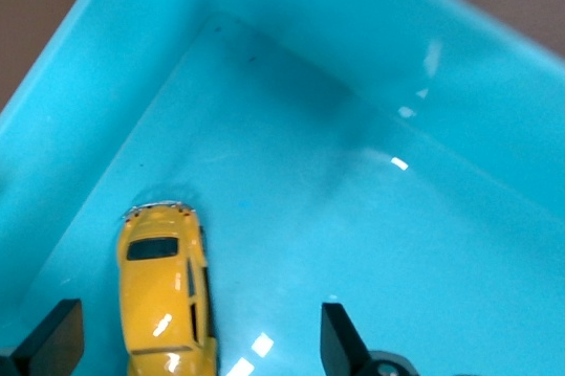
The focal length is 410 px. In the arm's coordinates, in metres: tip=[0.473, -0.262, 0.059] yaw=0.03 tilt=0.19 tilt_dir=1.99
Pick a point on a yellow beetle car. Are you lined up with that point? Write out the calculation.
Yellow beetle car: pixel (165, 304)
Going straight down, the gripper lands at: (219, 277)
Gap right in the picture ≈ -0.023 m
Gap up in the picture ≈ -0.005 m
Picture right, in the arm's axes = (cos(yaw), sin(yaw)) = (cos(0.03), sin(0.03)) = (1.000, 0.030)
Picture up, in the arm's axes = (-sin(yaw), cos(yaw)) = (-0.030, 1.000)
Move = gap right × picture right + gap up × picture up = -0.023 × (1.000, 0.030) + (-0.005) × (-0.030, 1.000) = (-0.023, -0.006) m
New position = tip + move = (0.473, -0.262) + (-0.023, -0.006) = (0.450, -0.268) m
Length of the move = √((-0.023)² + (-0.006)²) = 0.024 m
Lined up (within 0.02 m)? 0.024 ≥ 0.02, so no
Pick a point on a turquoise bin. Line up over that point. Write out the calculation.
Turquoise bin: pixel (359, 133)
Going straight down, the gripper lands at: (219, 277)
Gap right in the picture ≈ 0.078 m
Gap up in the picture ≈ 0.079 m
Picture right, in the arm's axes = (cos(yaw), sin(yaw)) = (cos(0.03), sin(0.03)) = (1.000, 0.030)
Picture up, in the arm's axes = (-sin(yaw), cos(yaw)) = (-0.030, 1.000)
Move = gap right × picture right + gap up × picture up = 0.078 × (1.000, 0.030) + 0.079 × (-0.030, 1.000) = (0.076, 0.081) m
New position = tip + move = (0.473, -0.262) + (0.076, 0.081) = (0.549, -0.181) m
Length of the move = √(0.076² + 0.081²) = 0.111 m
Lined up before the move (within 0.02 m)? 0.111 ≥ 0.02, so no
